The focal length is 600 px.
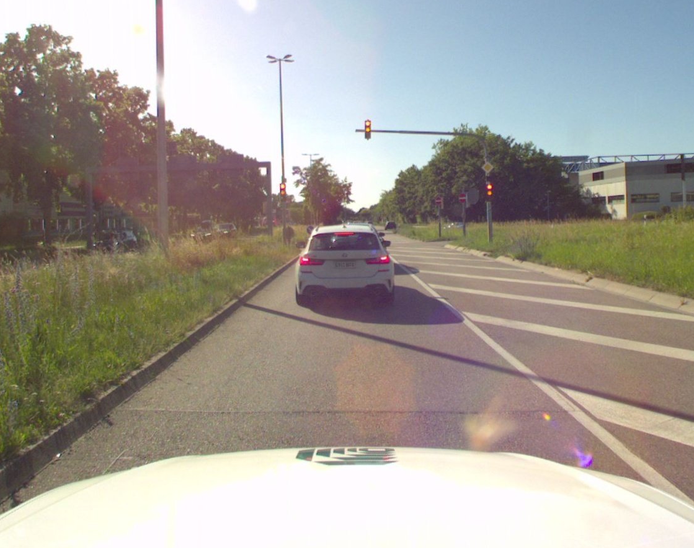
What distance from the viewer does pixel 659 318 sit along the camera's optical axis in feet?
30.0

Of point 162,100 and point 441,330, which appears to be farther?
point 162,100

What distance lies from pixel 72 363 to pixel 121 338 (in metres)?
1.10

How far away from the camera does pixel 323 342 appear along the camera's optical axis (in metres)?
7.78

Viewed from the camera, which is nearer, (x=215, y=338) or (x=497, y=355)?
(x=497, y=355)

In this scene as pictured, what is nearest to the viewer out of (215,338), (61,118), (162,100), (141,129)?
(215,338)

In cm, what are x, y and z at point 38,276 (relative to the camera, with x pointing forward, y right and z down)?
(874, -452, 2)

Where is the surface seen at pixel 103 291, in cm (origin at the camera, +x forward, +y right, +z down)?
(944, -384, 26)

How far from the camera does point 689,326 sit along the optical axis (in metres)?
8.54

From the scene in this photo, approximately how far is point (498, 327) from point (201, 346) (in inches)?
161

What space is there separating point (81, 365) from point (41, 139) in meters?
35.9

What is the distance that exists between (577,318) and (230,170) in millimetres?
37359

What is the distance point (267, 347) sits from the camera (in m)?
7.48

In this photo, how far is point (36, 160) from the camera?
35422mm

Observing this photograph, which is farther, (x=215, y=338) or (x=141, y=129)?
(x=141, y=129)

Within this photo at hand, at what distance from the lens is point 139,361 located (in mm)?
6202

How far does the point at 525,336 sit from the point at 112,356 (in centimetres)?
498

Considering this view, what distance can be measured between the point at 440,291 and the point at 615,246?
24.9ft

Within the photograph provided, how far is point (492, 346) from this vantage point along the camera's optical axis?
730 centimetres

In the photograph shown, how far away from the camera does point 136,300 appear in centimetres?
884

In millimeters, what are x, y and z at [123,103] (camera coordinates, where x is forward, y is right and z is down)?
(54741, -20997, -15819)

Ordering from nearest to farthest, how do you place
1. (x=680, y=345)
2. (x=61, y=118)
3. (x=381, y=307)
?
(x=680, y=345)
(x=381, y=307)
(x=61, y=118)

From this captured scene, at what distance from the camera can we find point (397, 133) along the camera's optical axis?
2706 centimetres
